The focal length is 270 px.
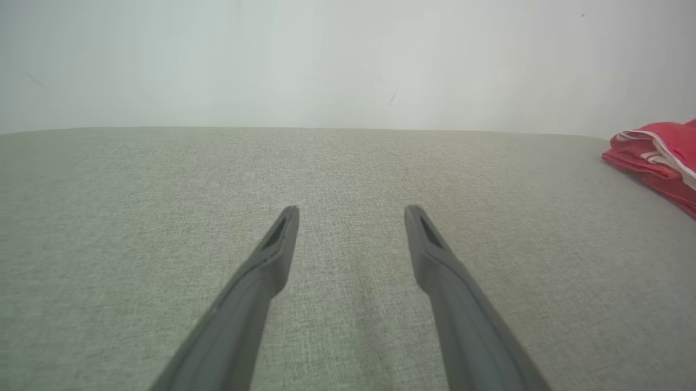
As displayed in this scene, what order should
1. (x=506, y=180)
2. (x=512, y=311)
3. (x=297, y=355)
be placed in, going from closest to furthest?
1. (x=297, y=355)
2. (x=512, y=311)
3. (x=506, y=180)

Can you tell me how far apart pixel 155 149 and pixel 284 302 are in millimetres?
217

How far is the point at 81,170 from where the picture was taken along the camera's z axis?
20.6 centimetres

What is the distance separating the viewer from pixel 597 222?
22.1 centimetres

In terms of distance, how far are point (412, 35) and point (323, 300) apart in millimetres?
481

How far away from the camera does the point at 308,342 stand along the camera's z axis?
121mm

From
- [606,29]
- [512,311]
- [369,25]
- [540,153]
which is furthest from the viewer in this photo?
[606,29]

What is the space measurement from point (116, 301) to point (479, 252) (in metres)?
0.213

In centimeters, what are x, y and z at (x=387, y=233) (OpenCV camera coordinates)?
(2.8, 1.9, 18.1)

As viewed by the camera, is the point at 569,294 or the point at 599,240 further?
the point at 599,240

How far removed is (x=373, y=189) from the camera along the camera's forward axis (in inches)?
8.73

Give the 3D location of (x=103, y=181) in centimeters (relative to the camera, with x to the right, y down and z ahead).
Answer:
(-19.1, -1.9, 19.6)

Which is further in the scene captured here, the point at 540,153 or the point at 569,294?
the point at 540,153

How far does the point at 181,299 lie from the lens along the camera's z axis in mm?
129

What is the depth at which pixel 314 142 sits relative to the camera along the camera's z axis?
0.293 m

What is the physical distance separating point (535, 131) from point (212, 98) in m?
0.716

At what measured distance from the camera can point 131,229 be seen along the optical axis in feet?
0.520

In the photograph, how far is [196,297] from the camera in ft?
0.427

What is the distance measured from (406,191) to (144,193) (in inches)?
8.05

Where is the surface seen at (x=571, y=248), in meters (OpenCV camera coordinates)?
(0.171, 0.032, 0.192)

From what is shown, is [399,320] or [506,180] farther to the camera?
[506,180]

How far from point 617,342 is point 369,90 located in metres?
0.469

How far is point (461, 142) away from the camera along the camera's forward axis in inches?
13.70
